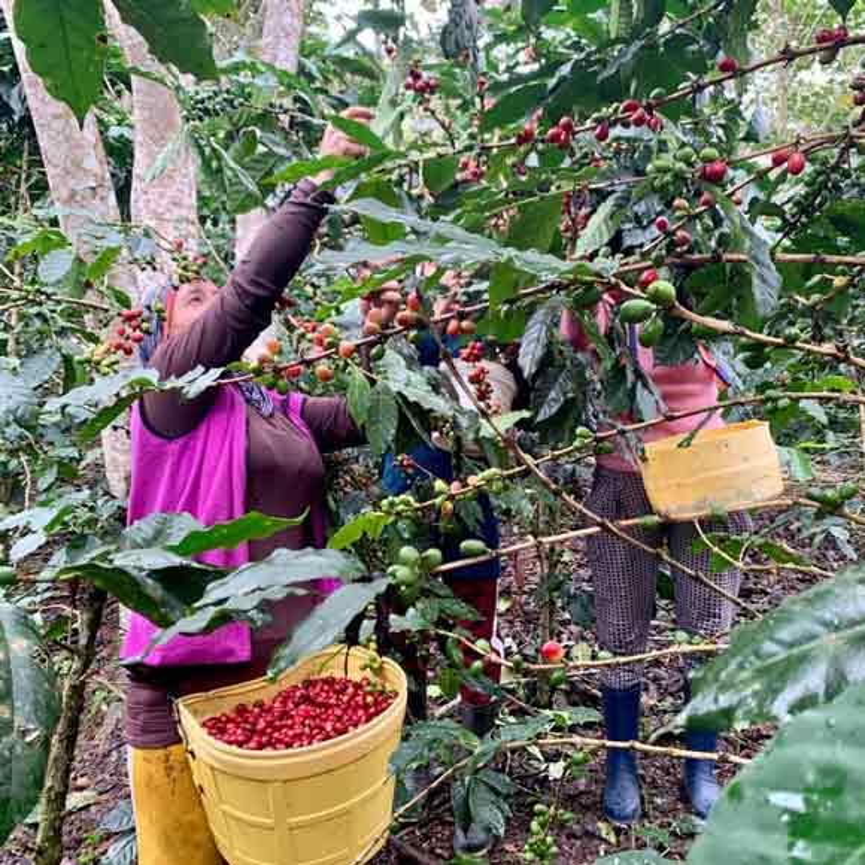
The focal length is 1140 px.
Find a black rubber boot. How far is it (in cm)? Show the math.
Pixel: (479, 730)
Opposite edges: (472, 855), (479, 706)
Span in the image = √((479 − 472)² + (855 − 706)²) = 149 px
Physical span ≈ 35.9 cm
Depth = focal length × physical span ÷ span in the image = 1140 × 35.9 ÷ 149 = 274.7 cm
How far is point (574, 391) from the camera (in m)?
2.26
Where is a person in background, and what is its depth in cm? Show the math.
Pixel: (463, 577)
Opposite edges: (427, 273), (480, 850)
Span in the image = √((480 − 427)² + (850 − 273)²) = 579 px
Physical span ≈ 142.5 cm
Depth = focal length × physical span ÷ span in the image = 1140 × 142.5 ÷ 579 = 280.6 cm
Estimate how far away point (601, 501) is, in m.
2.79
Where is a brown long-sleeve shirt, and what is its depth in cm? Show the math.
Pixel: (266, 446)
Opposite edges: (176, 741), (297, 187)
Span in the image = √((297 − 176)² + (741 − 187)²) = 567 px
Physical span ≈ 122.4 cm
Depth = focal length × physical span ÷ span in the image = 1140 × 122.4 ÷ 567 = 246.1 cm
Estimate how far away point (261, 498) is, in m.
2.53
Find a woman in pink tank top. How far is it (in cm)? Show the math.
Pixel: (642, 567)
Opposite edges: (615, 299), (637, 818)
Span in the image = √((637 − 615)² + (818 − 299)²) = 519 px
Physical span ≈ 127.9 cm
Depth = focal length × physical span ÷ span in the image = 1140 × 127.9 ÷ 519 = 280.9 cm
